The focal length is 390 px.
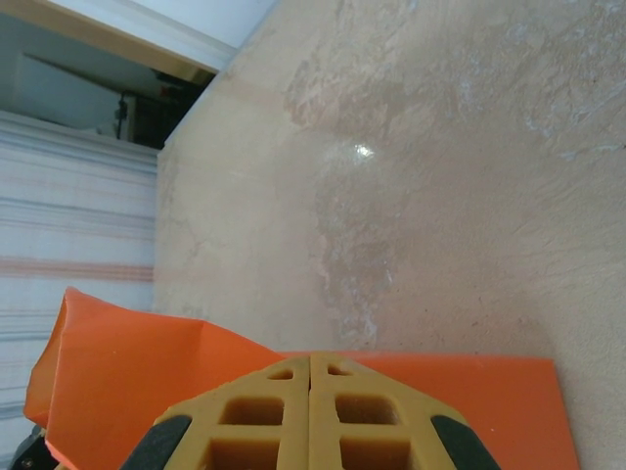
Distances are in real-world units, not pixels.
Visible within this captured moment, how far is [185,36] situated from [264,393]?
26.96 inches

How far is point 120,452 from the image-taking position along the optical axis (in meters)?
0.113

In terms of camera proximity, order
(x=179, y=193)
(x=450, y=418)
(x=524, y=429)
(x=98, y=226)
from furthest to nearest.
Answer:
(x=98, y=226), (x=179, y=193), (x=524, y=429), (x=450, y=418)

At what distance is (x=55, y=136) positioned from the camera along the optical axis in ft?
2.339

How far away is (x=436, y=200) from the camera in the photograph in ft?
0.866

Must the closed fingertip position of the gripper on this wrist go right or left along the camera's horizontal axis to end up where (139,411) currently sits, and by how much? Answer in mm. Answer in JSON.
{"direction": "left", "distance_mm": 53}

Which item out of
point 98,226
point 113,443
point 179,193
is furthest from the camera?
point 98,226

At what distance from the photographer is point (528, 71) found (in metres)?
0.225

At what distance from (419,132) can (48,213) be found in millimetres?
692

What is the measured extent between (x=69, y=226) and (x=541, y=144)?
30.00 inches

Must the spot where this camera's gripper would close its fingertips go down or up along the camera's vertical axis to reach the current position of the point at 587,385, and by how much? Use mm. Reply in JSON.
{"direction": "down", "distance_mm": 40}

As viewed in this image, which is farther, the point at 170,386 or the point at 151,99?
the point at 151,99

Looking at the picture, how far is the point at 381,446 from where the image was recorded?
0.059 meters

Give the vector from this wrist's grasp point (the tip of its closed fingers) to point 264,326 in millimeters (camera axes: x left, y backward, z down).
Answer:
(50, -318, 66)

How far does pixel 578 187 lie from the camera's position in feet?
0.650

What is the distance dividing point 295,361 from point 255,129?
0.431m

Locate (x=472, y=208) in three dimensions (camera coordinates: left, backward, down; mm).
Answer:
(-102, -243, -16)

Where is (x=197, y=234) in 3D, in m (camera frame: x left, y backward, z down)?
(0.174, -0.590, 0.003)

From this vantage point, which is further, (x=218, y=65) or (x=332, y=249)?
(x=218, y=65)

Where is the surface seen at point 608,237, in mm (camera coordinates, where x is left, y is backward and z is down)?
(-145, -186, 2)

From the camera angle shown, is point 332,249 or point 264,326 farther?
point 264,326

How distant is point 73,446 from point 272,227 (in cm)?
31.9

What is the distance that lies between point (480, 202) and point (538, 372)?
0.337 ft

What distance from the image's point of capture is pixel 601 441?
0.179 metres

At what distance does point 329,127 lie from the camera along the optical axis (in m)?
0.366

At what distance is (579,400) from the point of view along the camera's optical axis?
187mm

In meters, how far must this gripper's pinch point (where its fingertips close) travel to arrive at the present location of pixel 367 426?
0.034
